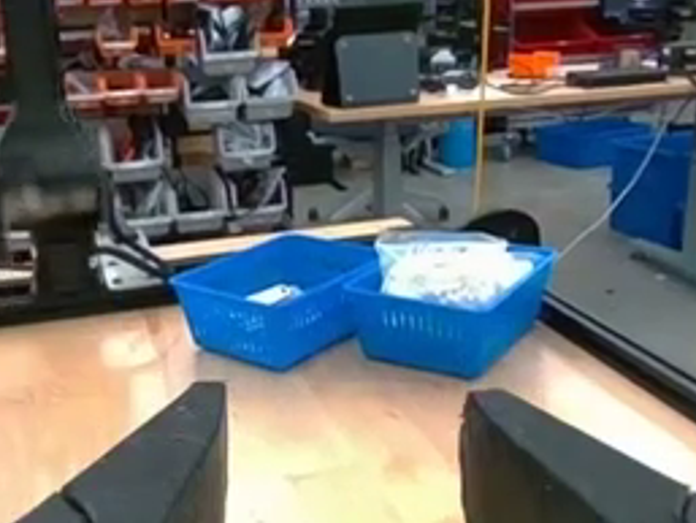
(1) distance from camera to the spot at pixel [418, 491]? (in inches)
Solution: ~19.0 inches
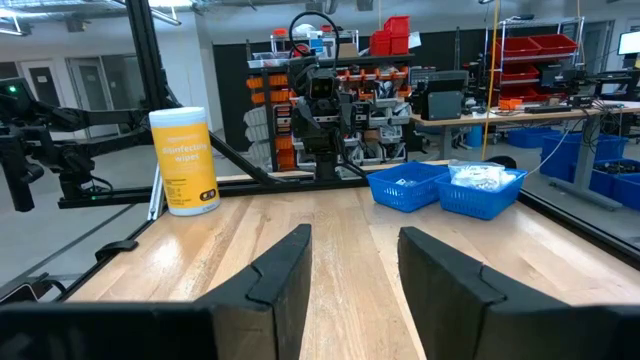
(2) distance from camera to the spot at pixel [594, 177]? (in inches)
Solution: ~102.6 inches
